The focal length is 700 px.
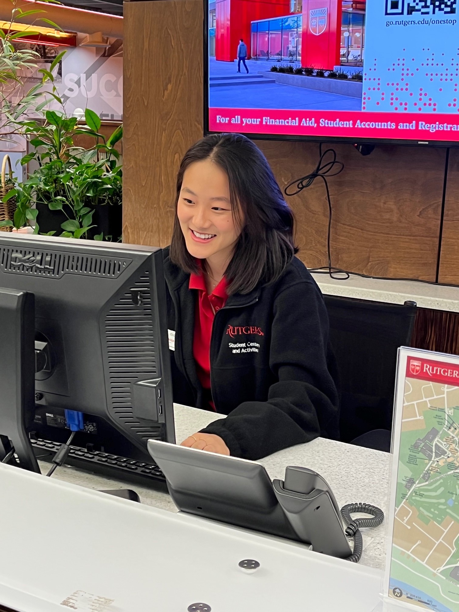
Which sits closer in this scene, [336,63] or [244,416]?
[244,416]

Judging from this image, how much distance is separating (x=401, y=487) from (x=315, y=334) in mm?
784

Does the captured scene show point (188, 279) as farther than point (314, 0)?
No

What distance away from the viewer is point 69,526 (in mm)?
879

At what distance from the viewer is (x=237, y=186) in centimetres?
152

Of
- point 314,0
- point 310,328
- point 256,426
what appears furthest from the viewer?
point 314,0

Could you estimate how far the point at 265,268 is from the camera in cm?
155

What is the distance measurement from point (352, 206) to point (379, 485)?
5.43 ft

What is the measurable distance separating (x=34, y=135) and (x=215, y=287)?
1.98m

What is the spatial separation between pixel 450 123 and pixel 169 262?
1.12 metres

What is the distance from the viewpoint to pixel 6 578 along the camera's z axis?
2.51 ft

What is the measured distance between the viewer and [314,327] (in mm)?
1468

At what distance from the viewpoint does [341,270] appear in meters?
2.68

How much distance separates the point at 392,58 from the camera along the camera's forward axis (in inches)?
90.4

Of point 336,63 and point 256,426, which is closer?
point 256,426

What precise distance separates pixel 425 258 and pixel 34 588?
6.72 ft

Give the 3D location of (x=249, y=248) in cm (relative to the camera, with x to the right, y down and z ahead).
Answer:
(5, -13, 157)

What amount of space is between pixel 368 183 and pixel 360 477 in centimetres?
163

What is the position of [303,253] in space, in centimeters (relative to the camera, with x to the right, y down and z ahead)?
(29, -21, 275)

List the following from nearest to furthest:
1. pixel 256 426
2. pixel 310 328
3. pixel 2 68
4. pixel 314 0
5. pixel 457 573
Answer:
pixel 457 573 < pixel 256 426 < pixel 310 328 < pixel 314 0 < pixel 2 68

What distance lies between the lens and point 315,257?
2727 millimetres

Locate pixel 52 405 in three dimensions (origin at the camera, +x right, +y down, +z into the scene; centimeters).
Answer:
(-28, 16, 110)

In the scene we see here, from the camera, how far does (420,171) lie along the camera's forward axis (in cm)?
247
